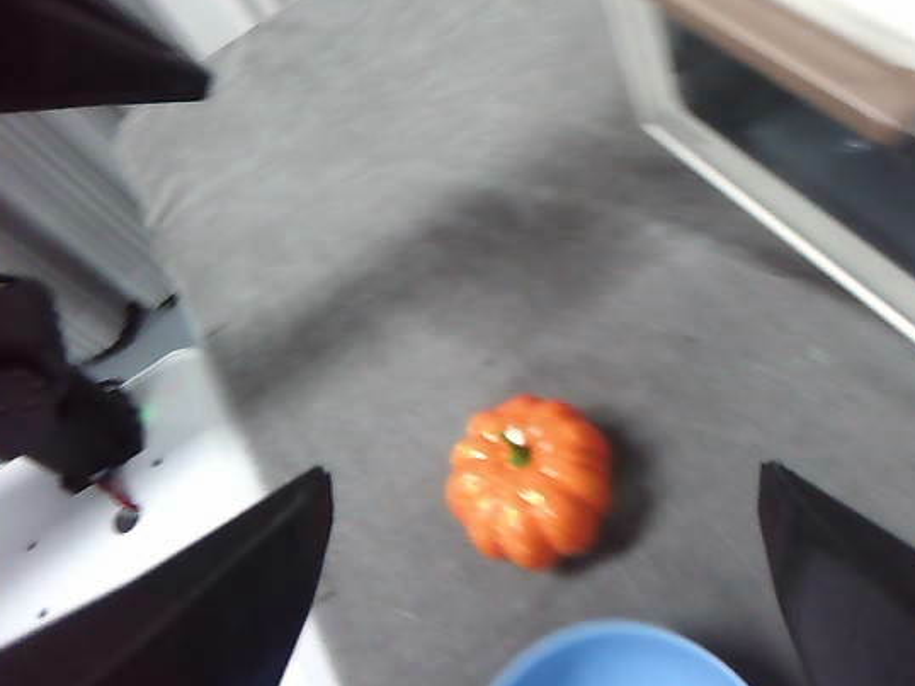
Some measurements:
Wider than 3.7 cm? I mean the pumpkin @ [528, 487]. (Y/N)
Y
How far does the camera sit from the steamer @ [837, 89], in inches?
~10.1 in
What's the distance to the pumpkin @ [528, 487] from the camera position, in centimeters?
~36.5 cm
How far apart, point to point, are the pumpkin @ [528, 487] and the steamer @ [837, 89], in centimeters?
~21.9 cm
